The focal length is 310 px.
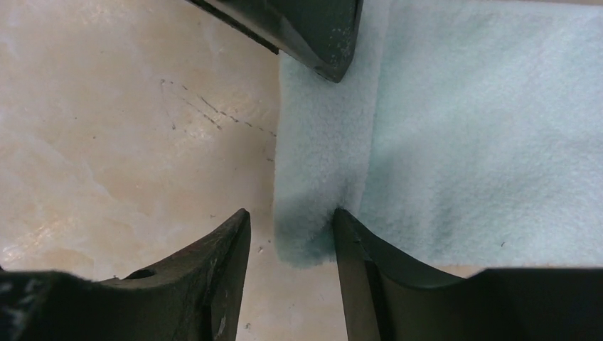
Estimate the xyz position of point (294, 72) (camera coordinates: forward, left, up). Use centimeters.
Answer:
(12.8, 0.3, 4.2)

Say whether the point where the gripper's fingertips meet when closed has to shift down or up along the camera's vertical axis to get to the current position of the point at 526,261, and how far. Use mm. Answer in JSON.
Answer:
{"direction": "down", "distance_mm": 22}

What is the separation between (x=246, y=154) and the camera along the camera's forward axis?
0.152m

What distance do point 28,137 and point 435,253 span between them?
7.92 inches

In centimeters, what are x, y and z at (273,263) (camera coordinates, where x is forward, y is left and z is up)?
(16.8, 1.6, -5.0)

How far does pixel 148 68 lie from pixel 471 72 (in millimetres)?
144

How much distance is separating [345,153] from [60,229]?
0.149m

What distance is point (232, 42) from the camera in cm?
13.8

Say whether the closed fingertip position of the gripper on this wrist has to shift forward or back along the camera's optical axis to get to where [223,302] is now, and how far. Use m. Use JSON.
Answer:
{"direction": "back", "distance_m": 0.057}

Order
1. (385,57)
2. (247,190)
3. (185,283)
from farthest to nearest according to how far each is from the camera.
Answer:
(247,190)
(385,57)
(185,283)

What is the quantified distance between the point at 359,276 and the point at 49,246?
162 mm

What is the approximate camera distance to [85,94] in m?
0.140

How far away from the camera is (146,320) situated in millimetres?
50

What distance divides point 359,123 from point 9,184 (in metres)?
0.170

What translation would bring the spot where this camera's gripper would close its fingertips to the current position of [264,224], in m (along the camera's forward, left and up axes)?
(0.013, 0.016, -0.007)

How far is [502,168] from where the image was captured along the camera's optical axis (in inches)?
5.66

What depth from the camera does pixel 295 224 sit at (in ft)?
0.475

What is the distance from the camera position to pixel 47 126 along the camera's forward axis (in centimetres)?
14.2

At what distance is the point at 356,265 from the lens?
3.67 inches

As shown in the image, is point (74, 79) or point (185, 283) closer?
point (185, 283)

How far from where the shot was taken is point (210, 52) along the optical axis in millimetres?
139

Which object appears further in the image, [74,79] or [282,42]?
[74,79]

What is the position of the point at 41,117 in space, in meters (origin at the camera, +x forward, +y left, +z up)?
(0.141, 0.121, 0.026)

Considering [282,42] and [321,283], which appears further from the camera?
[321,283]

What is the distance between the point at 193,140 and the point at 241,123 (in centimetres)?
2.5

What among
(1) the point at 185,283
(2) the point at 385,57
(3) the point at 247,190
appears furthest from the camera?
(3) the point at 247,190

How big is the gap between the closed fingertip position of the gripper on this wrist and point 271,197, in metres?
0.017
